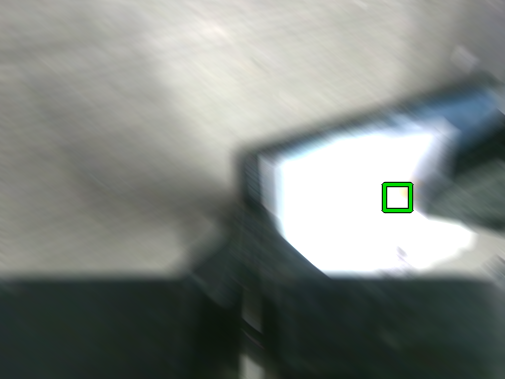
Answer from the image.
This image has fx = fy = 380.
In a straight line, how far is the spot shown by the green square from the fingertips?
roughly 3.0 in

